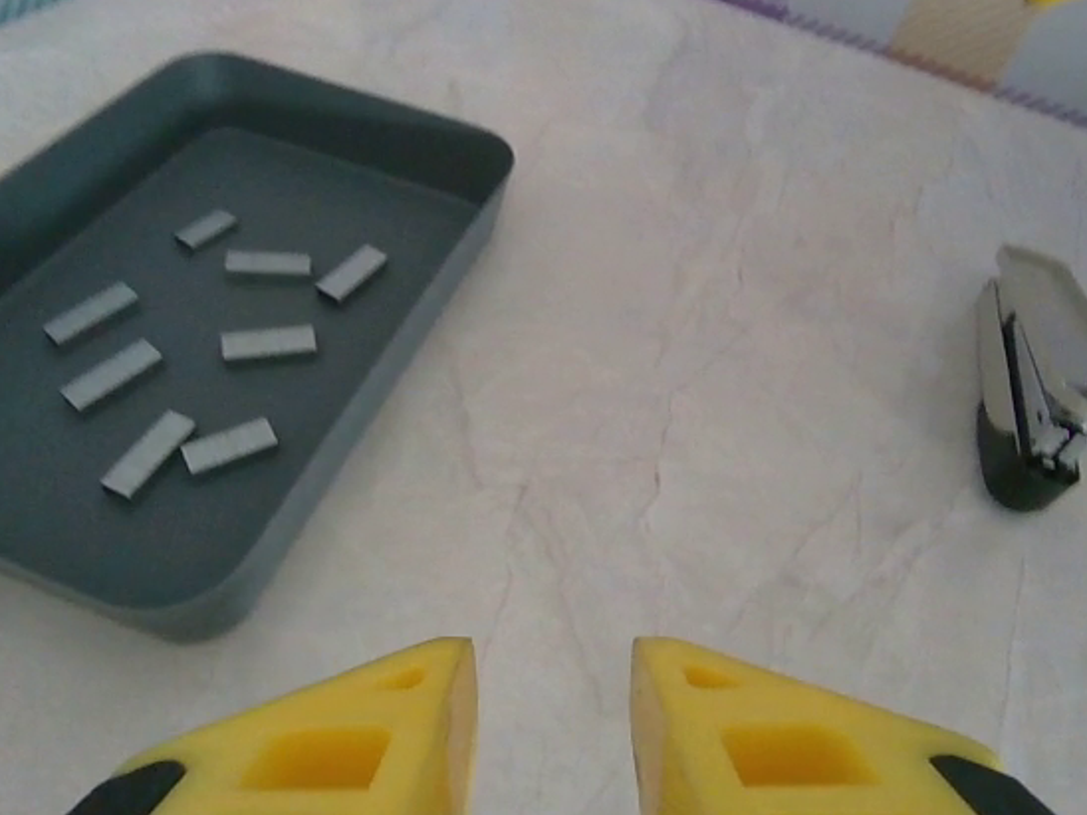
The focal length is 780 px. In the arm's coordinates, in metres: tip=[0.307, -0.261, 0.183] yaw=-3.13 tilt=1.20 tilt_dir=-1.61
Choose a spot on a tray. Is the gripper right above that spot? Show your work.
Tray: at (4, 443)
Going straight down, the gripper lands: below the image
Error right in the image ≈ -0.183 m
Error up in the image ≈ 0.140 m
Image right, in the arm's axes = (cos(yaw), sin(yaw)) = (cos(-3.13), sin(-3.13)) = (-1.000, -0.012)
Image up, in the arm's axes = (-sin(yaw), cos(yaw)) = (0.012, -1.000)
Move = error right × image right + error up × image up = -0.183 × (-1.000, -0.012) + 0.140 × (0.012, -1.000) = (0.185, -0.138) m
Target = tip + move = (0.307, -0.261) + (0.185, -0.138) = (0.492, -0.399) m
Distance to move = √(0.185² + (-0.138)²) = 0.231 m
Lined up (within 0.02 m)? 0.231 ≥ 0.02, so no
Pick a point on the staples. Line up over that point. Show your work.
Staples: at (268, 342)
Going straight down, the gripper lands: below the image
Error right in the image ≈ -0.099 m
Error up in the image ≈ 0.192 m
Image right, in the arm's axes = (cos(yaw), sin(yaw)) = (cos(-3.13), sin(-3.13)) = (-1.000, -0.012)
Image up, in the arm's axes = (-sin(yaw), cos(yaw)) = (0.012, -1.000)
Move = error right × image right + error up × image up = -0.099 × (-1.000, -0.012) + 0.192 × (0.012, -1.000) = (0.101, -0.191) m
Target = tip + move = (0.307, -0.261) + (0.101, -0.191) = (0.408, -0.452) m
Distance to move = √(0.101² + (-0.191)²) = 0.216 m
Lined up already (within 0.02 m)? 0.216 ≥ 0.02, so no
